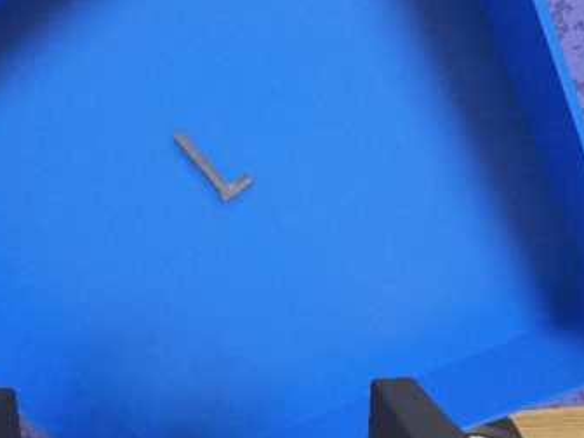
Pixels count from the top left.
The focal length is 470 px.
<question>from the fingertips, is the hex key under 6.9 cm away
Answer yes or no.</question>
<answer>No.</answer>
<question>from the fingertips, is the tray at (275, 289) under 11 cm away
Answer yes or no.</question>
<answer>No.</answer>
<question>from the fingertips, is the spot at (530, 338) under 11 cm away
Answer yes or no.</question>
<answer>No.</answer>
